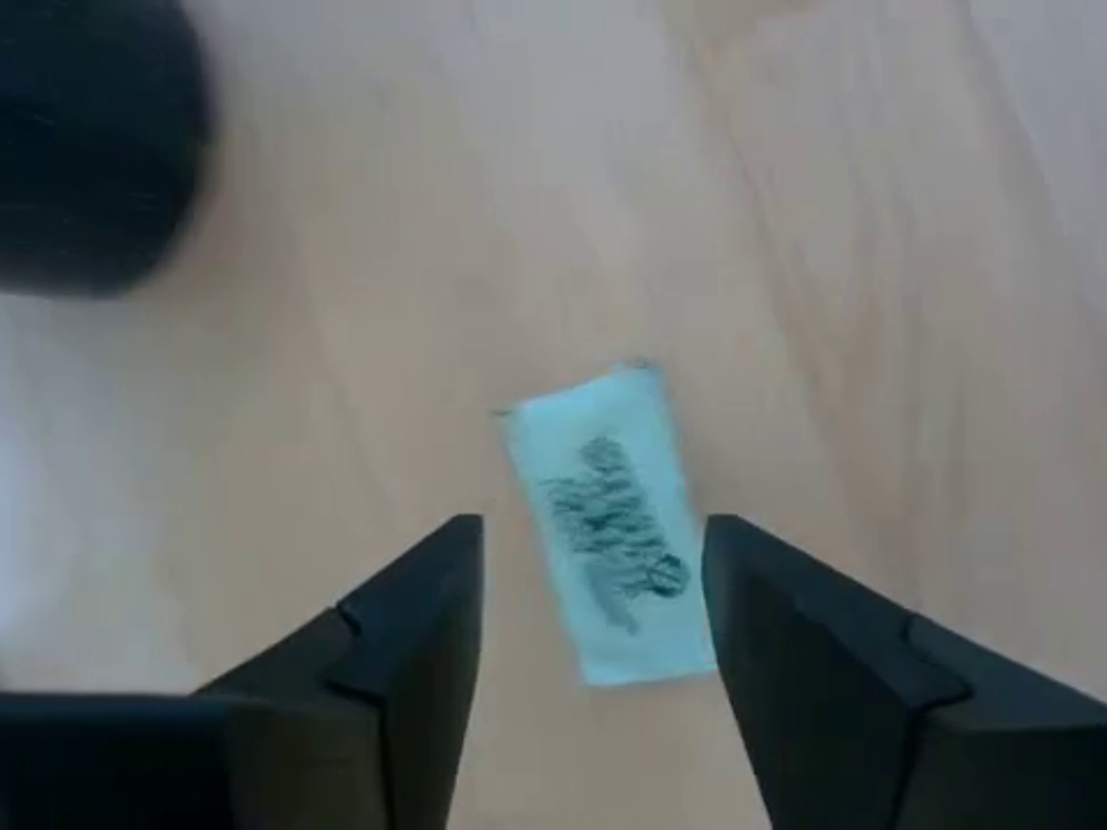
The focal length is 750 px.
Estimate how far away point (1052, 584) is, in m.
0.13
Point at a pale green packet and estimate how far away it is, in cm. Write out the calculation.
Location: (591, 434)
Endpoints: (579, 385), (651, 679)
Apparent size = sqrt((651 - 579)^2 + (679 - 385)^2) = 303 px
Physical size ≈ 6.4 cm
Distance from the camera = focal length * physical size / apparent size = 750 * 6.4 / 303 = 15.8 cm
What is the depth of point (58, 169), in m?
0.15
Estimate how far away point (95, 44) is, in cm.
14.7
